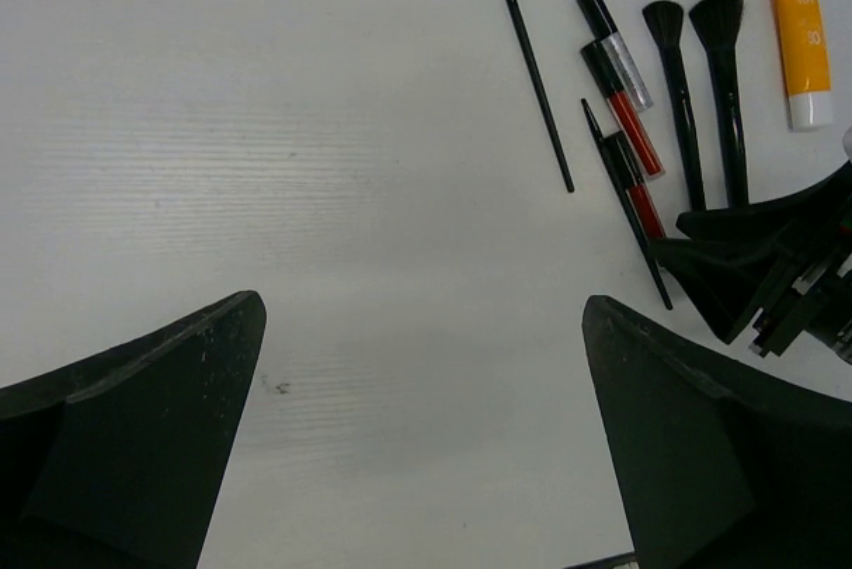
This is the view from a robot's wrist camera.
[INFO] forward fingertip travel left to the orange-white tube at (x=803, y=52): 29.6 cm
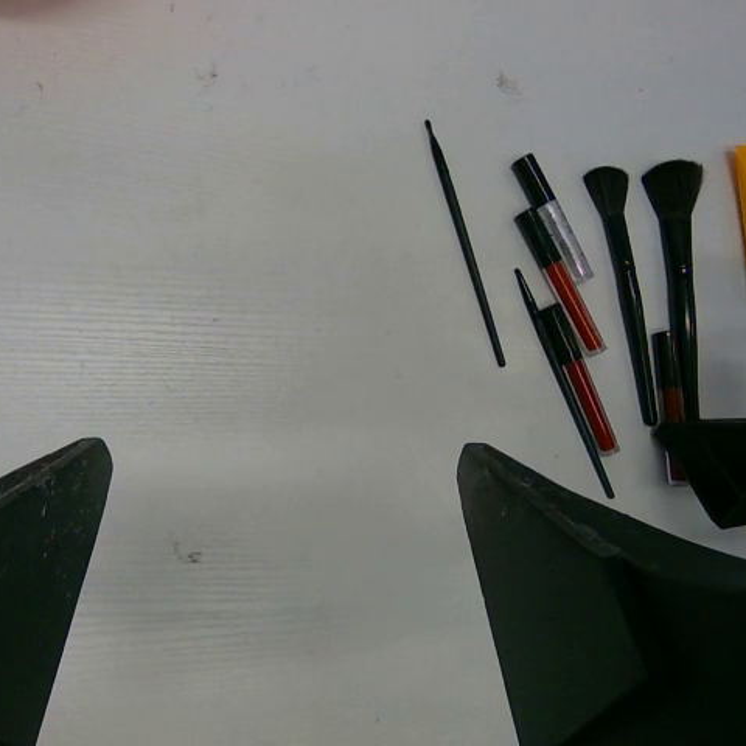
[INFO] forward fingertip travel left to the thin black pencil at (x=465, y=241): 22.6 cm
